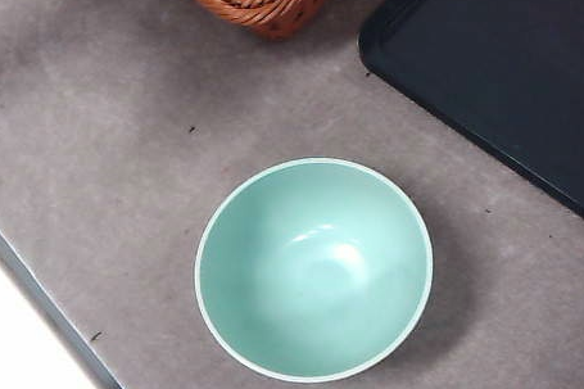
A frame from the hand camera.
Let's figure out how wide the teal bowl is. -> 11.8 centimeters
